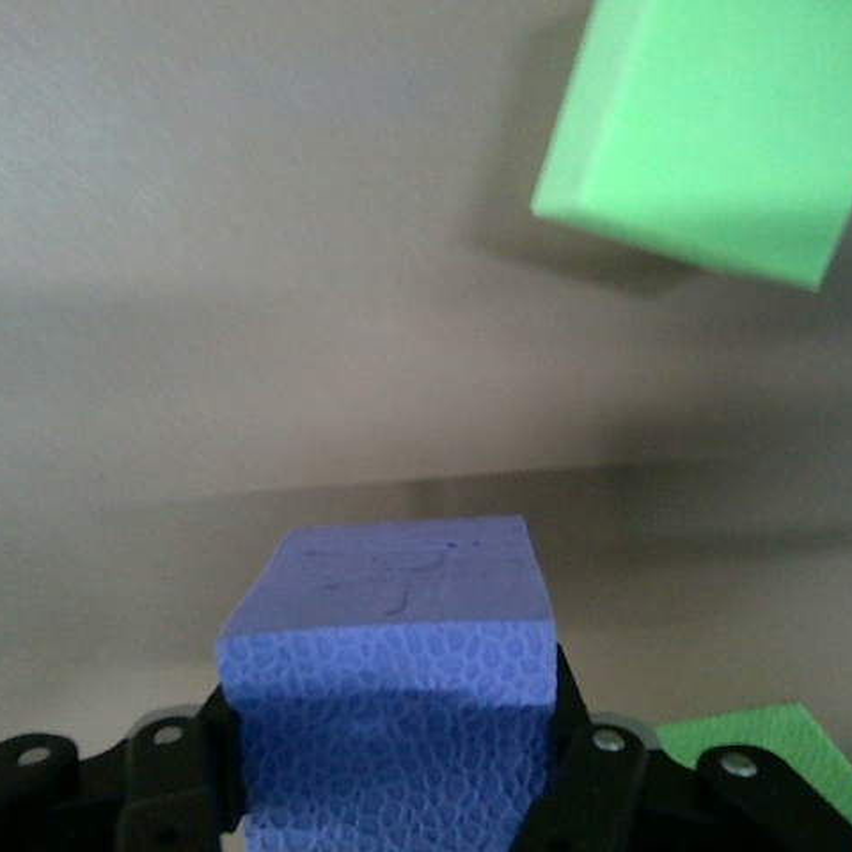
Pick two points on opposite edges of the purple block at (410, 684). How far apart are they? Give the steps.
Actual size ~ 5.8 cm
Edges: (225, 688), (555, 682)
Size in pixels = sqrt((555 - 225)**2 + (688 - 682)**2) = 330 px
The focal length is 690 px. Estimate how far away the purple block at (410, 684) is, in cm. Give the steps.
Distance from the camera = focal length * actual size / size in pixels = 690 * 5.8 / 330 = 12.1 cm
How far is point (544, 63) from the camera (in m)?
0.192
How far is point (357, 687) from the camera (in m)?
0.118
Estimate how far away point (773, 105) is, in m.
0.135
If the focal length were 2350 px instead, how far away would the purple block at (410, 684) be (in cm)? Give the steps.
Distance from the camera = focal length * actual size / size in pixels = 2350 * 5.8 / 330 = 41.3 cm
